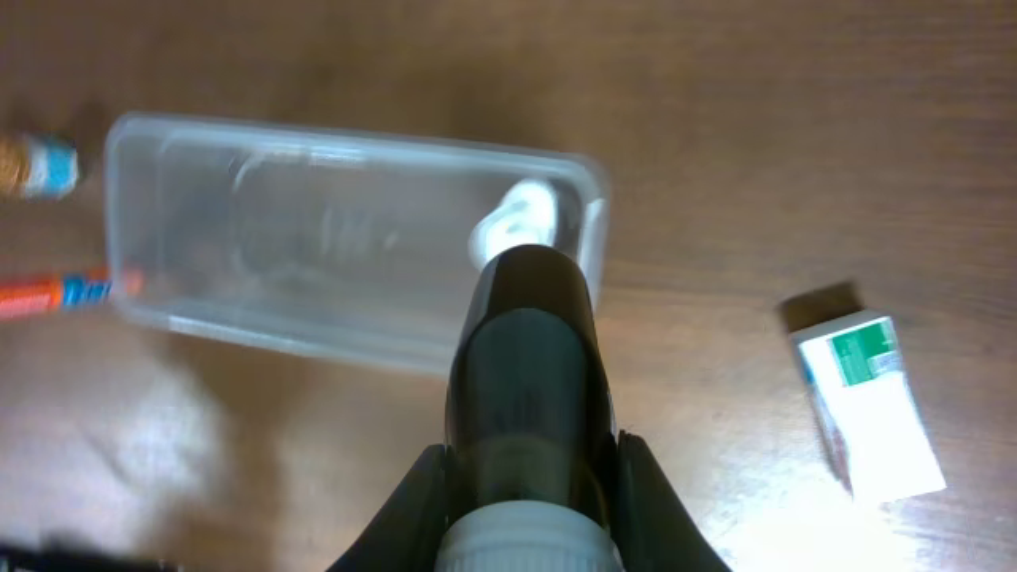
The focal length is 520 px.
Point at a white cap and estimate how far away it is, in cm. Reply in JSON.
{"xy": [517, 534], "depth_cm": 6.8}
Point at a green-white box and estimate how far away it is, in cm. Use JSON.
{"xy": [849, 348], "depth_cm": 32.6}
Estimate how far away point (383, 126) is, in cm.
39.6
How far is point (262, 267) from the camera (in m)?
0.436
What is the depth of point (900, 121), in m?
0.326
